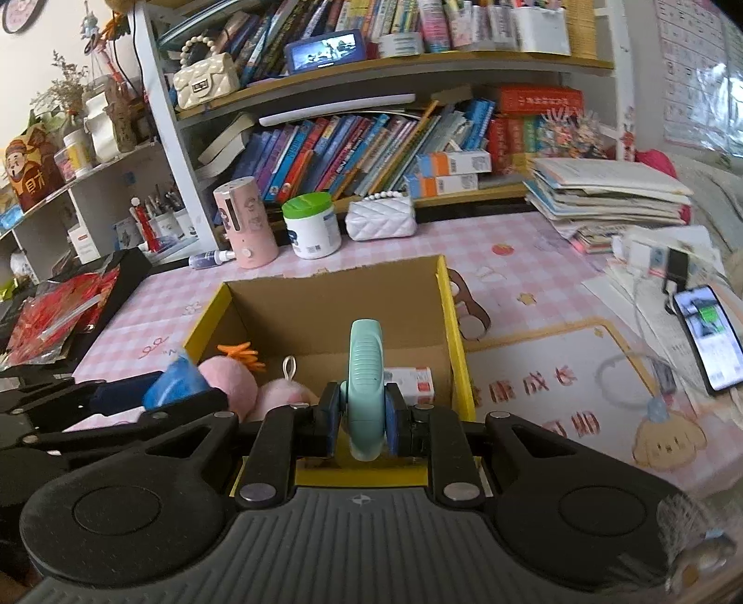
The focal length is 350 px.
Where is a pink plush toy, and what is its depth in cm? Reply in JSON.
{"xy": [225, 374], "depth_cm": 26.7}
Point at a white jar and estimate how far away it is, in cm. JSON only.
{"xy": [310, 219], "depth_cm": 58.2}
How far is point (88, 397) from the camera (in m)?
0.147
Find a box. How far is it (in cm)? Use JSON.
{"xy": [460, 162], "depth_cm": 63.3}
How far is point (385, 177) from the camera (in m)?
0.706
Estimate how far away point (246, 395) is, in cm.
27.6
